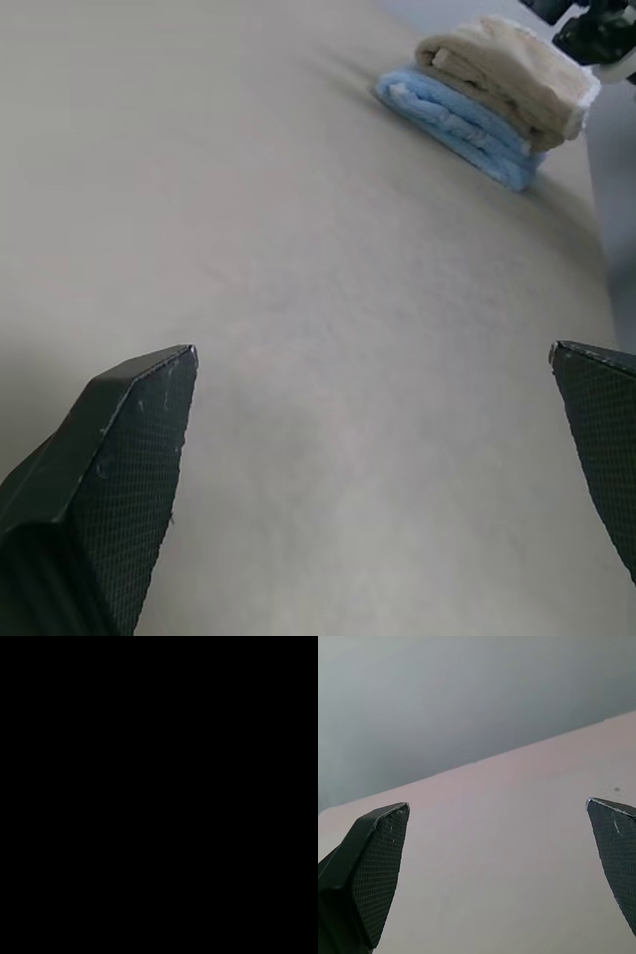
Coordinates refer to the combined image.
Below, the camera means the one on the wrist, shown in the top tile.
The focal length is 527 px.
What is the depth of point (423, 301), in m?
0.272
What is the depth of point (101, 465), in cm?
6.3
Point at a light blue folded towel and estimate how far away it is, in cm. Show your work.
Position in the image: (457, 117)
Endpoints: (387, 73), (534, 174)
Apparent size = √((534 − 387)² + (174 − 73)²) = 178 px
True size ≈ 15.1 cm
Depth = focal length × true size / apparent size = 527 × 15.1 / 178 = 44.7 cm
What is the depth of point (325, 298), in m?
0.241
